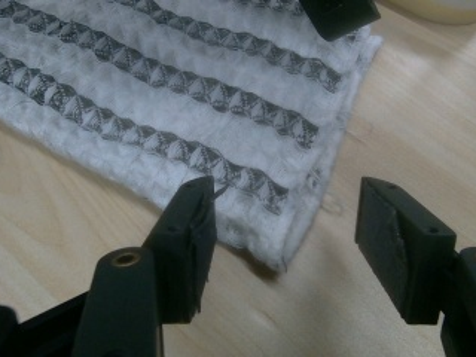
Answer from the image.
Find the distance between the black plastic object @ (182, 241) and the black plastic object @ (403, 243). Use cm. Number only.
6.0
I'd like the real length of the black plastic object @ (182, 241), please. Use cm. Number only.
3.9
